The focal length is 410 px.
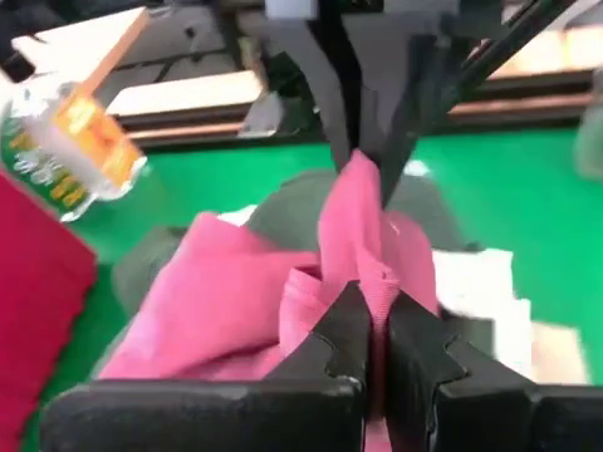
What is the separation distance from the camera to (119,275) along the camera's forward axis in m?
0.280

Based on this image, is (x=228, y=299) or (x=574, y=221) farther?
(x=574, y=221)

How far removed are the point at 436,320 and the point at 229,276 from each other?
5.54 inches

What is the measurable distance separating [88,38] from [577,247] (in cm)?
97.0

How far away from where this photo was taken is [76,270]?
1.410ft

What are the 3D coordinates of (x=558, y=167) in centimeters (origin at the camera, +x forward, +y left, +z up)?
(36.7, -24.2, 5.5)

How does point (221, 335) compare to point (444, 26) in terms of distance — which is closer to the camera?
point (444, 26)

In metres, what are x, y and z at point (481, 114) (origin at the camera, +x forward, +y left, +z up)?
(0.417, -0.190, 0.117)

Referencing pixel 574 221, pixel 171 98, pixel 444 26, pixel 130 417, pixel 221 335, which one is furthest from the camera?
pixel 171 98

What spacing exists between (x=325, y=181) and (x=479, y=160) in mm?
192

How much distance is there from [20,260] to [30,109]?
177 millimetres

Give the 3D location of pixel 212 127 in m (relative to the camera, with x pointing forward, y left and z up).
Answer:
(0.552, 0.117, 0.132)

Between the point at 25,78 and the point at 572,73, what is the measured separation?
22.46 inches

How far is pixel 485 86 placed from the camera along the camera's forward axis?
432mm

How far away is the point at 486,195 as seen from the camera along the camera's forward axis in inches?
14.71

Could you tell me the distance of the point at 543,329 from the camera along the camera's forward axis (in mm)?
267

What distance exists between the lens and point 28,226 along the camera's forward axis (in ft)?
1.245

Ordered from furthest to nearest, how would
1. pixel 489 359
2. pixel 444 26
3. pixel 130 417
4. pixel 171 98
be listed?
pixel 171 98, pixel 444 26, pixel 489 359, pixel 130 417

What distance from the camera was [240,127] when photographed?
0.532 m

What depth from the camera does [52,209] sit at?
1.703 feet

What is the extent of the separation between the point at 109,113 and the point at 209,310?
578mm

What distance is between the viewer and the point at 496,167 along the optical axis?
0.389 metres

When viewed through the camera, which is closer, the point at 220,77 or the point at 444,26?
the point at 444,26
